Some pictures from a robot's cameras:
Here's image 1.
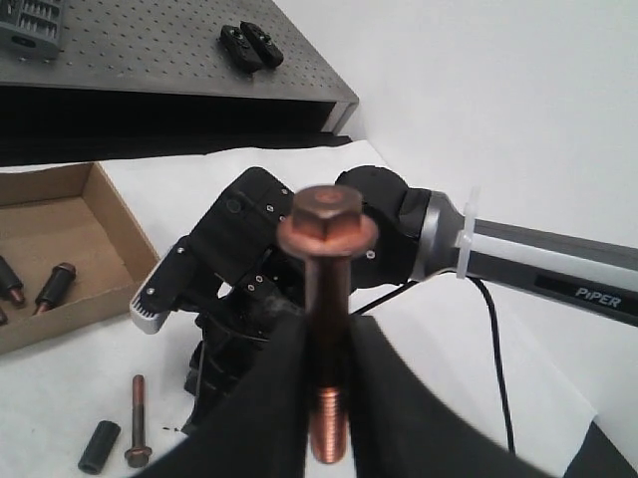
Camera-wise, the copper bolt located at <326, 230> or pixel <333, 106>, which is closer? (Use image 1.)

the copper bolt located at <326, 230>

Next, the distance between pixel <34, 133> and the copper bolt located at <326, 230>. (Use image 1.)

58 centimetres

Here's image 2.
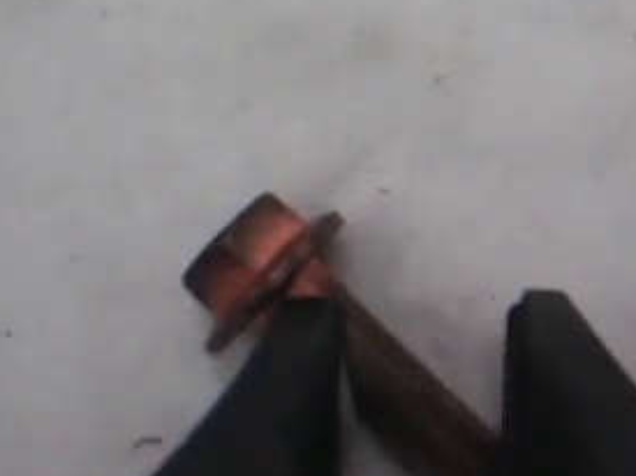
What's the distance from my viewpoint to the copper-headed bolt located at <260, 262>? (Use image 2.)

12 centimetres

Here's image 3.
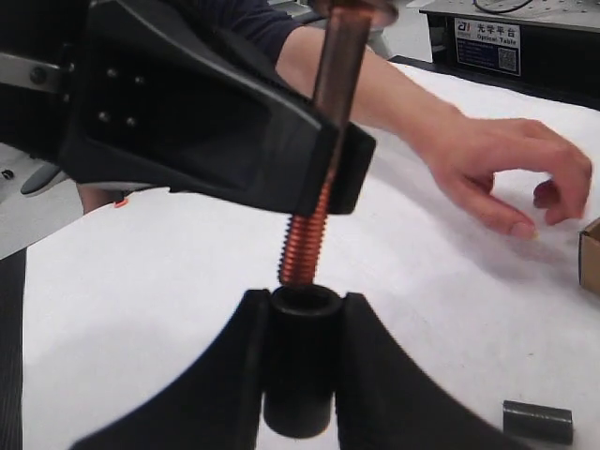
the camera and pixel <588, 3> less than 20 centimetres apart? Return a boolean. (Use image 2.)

true

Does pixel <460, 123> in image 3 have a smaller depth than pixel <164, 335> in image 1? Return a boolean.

true

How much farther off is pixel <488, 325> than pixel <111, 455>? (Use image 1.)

38 centimetres

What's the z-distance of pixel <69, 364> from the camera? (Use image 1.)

40 centimetres

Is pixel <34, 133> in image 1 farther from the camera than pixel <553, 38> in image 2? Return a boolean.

true

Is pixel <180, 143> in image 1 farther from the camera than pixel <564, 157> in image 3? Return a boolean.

true

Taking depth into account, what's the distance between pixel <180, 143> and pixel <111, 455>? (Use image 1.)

42 centimetres

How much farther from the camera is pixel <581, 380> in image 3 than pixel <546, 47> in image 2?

14 centimetres

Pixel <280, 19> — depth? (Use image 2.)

13 centimetres

